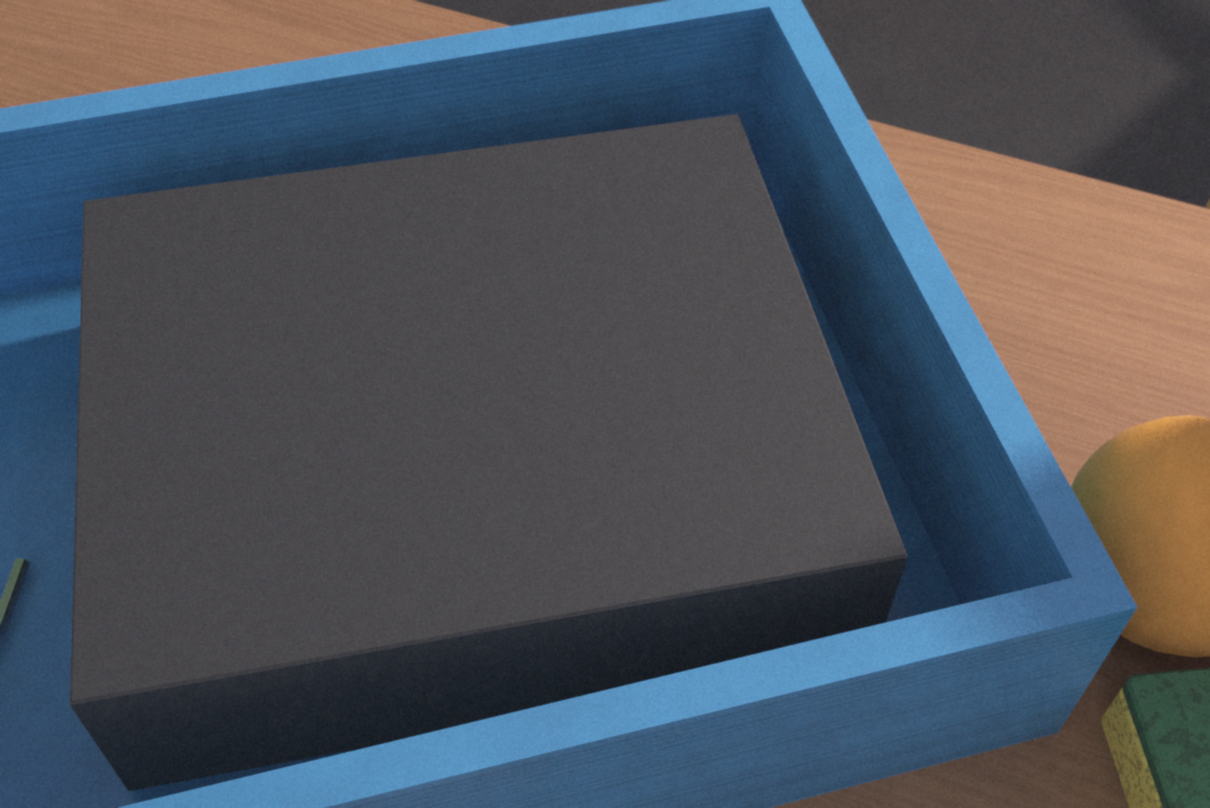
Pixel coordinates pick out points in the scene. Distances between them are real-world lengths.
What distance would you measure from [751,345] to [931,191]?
0.535 feet

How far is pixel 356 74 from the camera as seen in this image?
471 millimetres

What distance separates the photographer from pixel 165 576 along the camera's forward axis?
0.372m

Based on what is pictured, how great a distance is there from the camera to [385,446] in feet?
1.304

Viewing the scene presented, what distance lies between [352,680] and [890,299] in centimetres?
19.9

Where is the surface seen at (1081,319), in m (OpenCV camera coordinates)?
(0.171, -0.030, 0.507)

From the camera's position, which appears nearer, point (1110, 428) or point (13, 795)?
point (13, 795)

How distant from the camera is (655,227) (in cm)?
45.0

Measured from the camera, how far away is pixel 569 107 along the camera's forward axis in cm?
50.6

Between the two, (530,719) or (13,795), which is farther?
(13,795)

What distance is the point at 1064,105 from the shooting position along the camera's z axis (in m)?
1.944

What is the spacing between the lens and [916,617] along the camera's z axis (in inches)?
13.76

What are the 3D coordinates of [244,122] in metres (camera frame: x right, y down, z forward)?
(-0.121, -0.094, 0.474)

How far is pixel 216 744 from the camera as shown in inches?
15.07

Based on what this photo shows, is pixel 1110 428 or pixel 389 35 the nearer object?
pixel 1110 428

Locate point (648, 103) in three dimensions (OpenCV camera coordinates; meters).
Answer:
(0.016, -0.109, 0.515)

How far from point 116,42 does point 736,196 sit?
0.297 m

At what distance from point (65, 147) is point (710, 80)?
224 mm

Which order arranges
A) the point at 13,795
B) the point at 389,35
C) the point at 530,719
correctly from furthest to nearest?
the point at 389,35 > the point at 13,795 > the point at 530,719

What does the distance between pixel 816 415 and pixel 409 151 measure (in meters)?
0.188

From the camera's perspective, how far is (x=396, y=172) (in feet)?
1.521

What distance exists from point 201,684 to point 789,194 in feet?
0.899

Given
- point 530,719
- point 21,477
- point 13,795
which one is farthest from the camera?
point 21,477
